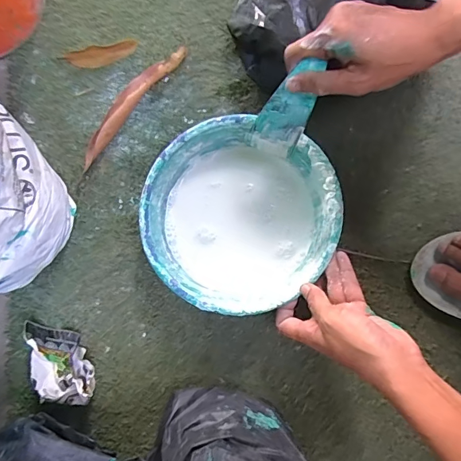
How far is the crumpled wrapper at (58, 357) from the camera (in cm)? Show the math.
Edges: (59, 329), (59, 404)
True span: about 7.8 cm
Apparent span = 404 - 329 = 75 px
Focal length: about 430 px
Depth = focal length * true span / apparent span = 430 * 7.8 / 75 = 44.7 cm
